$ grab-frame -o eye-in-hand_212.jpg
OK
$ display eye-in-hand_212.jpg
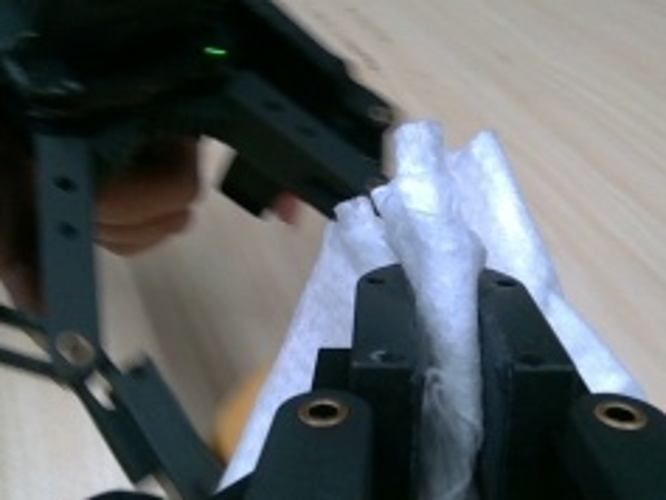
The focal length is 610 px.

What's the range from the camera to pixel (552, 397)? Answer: Approximately 2.8 in.
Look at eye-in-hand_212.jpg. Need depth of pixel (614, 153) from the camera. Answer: Its depth is about 12.7 in.
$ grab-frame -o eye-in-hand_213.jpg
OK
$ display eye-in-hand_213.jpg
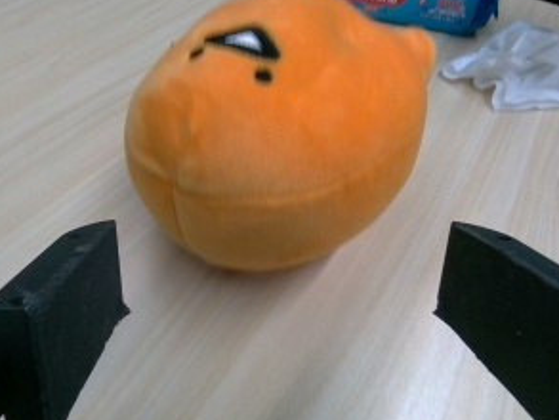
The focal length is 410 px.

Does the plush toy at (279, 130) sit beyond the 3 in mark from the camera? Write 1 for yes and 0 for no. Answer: 1
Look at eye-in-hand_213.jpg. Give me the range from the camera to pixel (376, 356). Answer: 7.2 in or so.
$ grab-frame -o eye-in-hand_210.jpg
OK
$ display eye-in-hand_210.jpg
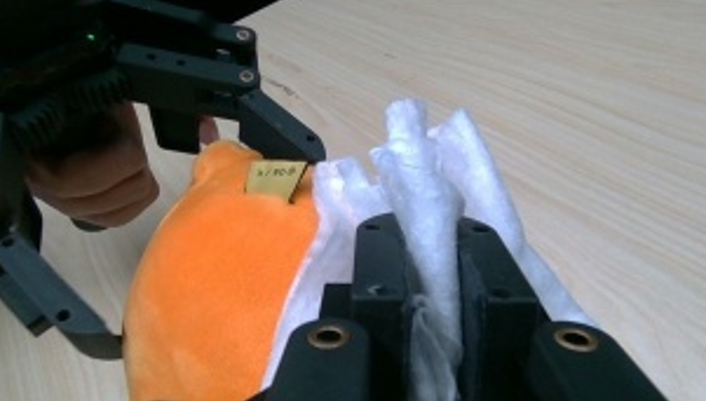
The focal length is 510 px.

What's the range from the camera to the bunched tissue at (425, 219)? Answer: 3.9 in.
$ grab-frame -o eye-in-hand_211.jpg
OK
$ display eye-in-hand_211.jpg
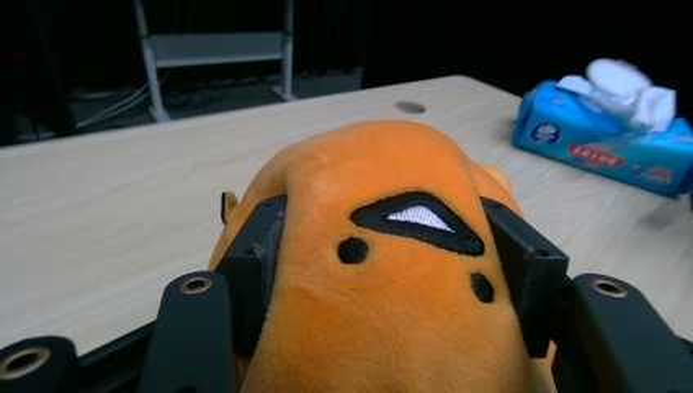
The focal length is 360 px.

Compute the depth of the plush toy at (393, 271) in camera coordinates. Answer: Roughly 2.8 in from the viewpoint.
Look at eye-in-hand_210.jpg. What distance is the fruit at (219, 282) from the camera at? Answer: Its depth is about 4.6 in.
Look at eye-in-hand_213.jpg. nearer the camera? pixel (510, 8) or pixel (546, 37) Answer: Pixel (546, 37), by the look of it.
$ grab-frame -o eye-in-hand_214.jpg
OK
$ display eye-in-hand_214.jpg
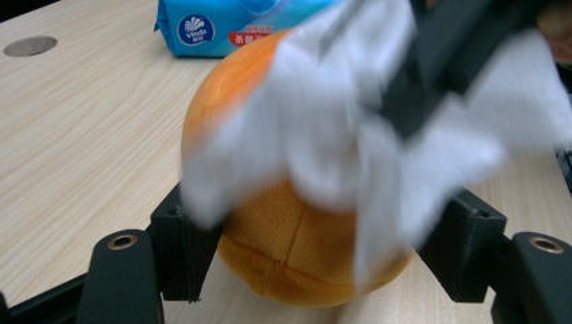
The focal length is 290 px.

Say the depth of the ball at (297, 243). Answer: The ball at (297, 243) sits about 3.1 in away.
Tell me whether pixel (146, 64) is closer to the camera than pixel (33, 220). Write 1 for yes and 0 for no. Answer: 0
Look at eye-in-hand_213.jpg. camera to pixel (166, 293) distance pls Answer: 7.4 in from the camera.
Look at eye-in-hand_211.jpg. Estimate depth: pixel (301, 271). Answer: 3.0 in, roughly.
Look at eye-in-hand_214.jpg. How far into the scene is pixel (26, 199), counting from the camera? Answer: About 7.3 in from the camera.
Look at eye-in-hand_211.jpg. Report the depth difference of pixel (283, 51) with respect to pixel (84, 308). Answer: Around 71.8 in deeper.
